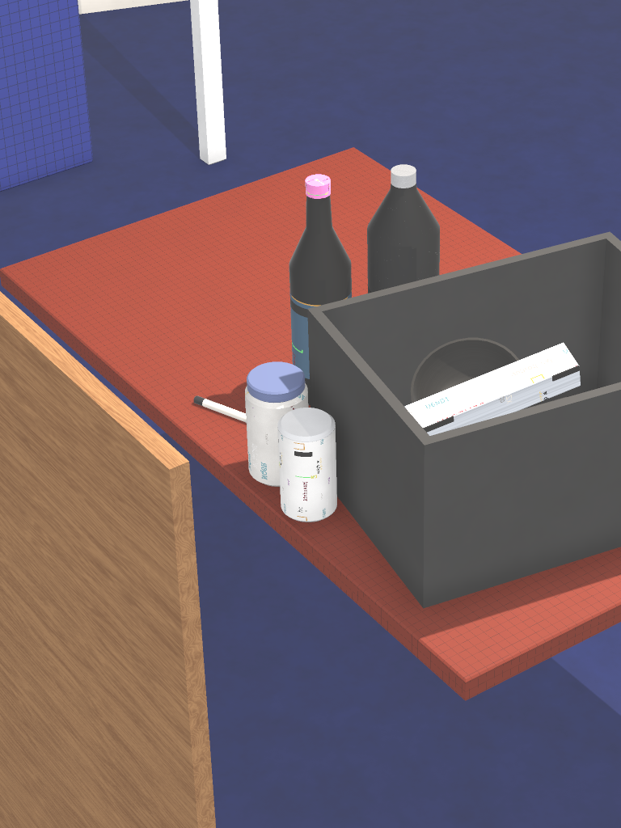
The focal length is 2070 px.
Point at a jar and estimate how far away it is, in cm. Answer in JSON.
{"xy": [265, 412], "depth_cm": 239.4}
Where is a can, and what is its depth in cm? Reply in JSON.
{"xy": [307, 464], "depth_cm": 234.9}
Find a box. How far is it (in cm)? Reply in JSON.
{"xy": [499, 391], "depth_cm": 230.8}
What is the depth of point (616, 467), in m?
2.279
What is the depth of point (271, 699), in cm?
305.1
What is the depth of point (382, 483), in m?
2.289
